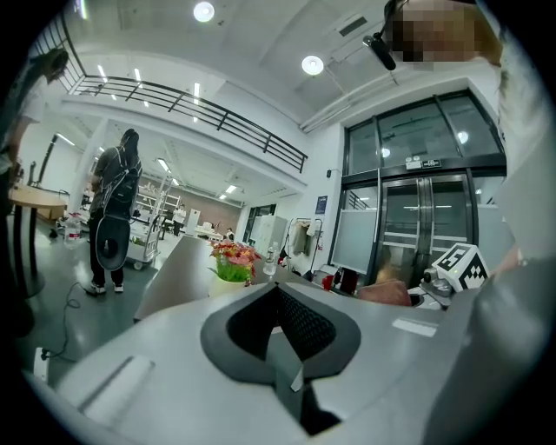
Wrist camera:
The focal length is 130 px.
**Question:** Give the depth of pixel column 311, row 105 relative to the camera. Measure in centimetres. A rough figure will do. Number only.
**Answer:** 343

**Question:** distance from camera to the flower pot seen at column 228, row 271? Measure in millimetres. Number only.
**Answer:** 363

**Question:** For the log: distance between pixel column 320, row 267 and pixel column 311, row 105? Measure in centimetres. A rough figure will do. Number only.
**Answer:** 486

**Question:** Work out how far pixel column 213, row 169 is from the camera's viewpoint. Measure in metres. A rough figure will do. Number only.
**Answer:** 4.03

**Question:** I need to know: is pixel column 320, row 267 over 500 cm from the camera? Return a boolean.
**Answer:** false

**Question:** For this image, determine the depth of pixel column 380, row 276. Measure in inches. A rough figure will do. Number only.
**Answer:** 77

